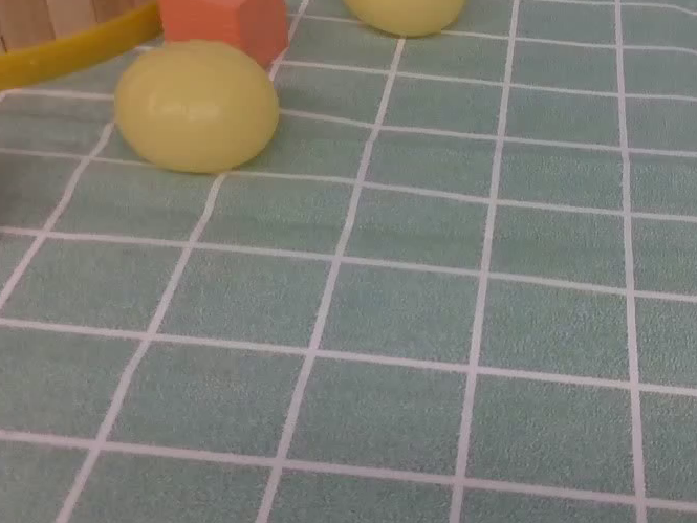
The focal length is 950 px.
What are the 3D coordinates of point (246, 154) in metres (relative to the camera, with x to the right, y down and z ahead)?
(-0.036, -0.038, 0.347)

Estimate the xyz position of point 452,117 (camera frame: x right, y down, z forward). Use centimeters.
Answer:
(4.0, -5.6, 36.8)

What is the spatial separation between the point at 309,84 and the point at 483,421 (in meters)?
0.189

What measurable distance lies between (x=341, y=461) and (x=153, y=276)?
98 mm

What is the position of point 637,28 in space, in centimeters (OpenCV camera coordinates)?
(12.8, -10.4, 41.3)

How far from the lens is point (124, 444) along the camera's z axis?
0.265 metres

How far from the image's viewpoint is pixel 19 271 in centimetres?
32.1

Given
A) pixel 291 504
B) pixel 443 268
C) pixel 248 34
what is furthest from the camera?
pixel 248 34

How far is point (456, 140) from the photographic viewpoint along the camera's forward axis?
0.357m

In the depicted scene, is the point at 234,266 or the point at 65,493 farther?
the point at 234,266

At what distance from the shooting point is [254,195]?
1.123 feet

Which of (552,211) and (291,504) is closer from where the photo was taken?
(291,504)

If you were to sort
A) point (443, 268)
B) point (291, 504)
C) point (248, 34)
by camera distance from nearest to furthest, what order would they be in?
point (291, 504)
point (443, 268)
point (248, 34)

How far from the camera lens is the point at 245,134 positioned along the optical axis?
0.340m

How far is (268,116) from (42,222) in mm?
84

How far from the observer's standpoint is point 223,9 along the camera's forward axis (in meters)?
0.380

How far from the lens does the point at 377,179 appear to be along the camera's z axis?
0.345m

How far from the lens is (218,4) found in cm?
38.1

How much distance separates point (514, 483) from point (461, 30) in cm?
23.7

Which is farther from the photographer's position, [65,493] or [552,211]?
[552,211]

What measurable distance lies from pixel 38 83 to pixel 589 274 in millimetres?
239

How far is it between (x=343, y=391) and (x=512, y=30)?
8.18 inches

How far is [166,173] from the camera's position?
1.169 ft
